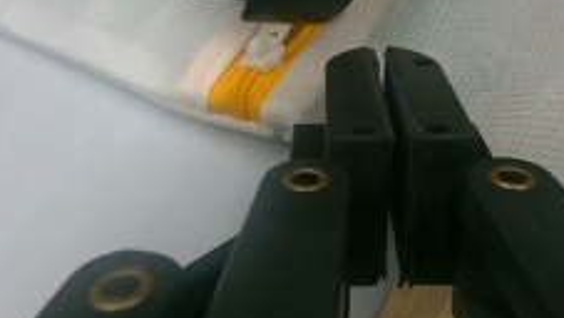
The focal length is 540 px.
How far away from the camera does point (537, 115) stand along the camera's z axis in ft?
0.33

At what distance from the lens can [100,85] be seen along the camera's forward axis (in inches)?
5.09

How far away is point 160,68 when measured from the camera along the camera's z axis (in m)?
0.12

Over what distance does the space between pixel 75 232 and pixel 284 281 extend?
0.239ft

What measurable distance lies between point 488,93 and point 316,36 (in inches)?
1.52

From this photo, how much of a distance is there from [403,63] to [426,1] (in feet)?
0.12

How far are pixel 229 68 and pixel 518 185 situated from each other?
0.226 ft

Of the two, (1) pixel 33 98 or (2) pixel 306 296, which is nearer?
(2) pixel 306 296

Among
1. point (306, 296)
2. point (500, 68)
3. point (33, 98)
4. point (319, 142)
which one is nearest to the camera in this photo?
point (306, 296)

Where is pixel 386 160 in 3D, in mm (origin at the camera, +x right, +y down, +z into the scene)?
(15, 0, 74)

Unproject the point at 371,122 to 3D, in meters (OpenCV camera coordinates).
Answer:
(0.013, -0.005, 0.077)

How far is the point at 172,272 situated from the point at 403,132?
0.04 meters

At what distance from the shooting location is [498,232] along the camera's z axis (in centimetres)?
5.9

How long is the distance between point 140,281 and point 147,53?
0.08m

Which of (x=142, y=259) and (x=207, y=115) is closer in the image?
(x=142, y=259)

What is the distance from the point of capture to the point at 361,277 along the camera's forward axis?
7.9cm

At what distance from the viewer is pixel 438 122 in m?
0.07

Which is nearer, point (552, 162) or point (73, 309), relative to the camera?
point (73, 309)

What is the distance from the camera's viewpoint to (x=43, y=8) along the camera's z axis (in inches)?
5.32

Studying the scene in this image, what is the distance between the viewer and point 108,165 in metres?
0.12

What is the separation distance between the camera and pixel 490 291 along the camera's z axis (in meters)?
0.07

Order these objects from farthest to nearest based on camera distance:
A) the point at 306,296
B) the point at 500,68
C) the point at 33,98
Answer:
the point at 33,98 > the point at 500,68 > the point at 306,296

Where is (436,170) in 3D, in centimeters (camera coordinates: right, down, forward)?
(2.1, 0.2, 7.3)
